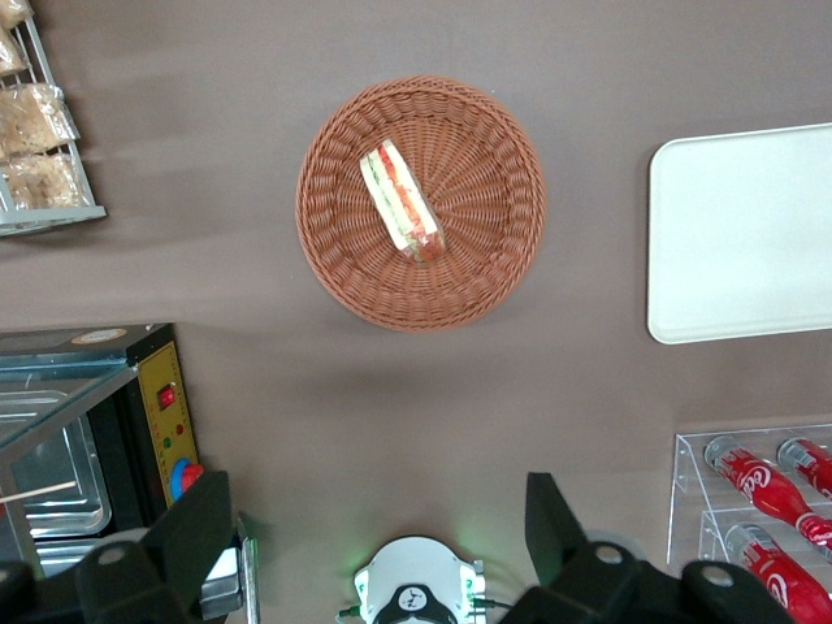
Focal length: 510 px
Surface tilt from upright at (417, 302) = 48 degrees
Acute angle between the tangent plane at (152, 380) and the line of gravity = 1 degree
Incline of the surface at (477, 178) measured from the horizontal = 0 degrees
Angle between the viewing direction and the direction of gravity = 14 degrees
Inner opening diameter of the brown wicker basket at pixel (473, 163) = 27.6 centimeters
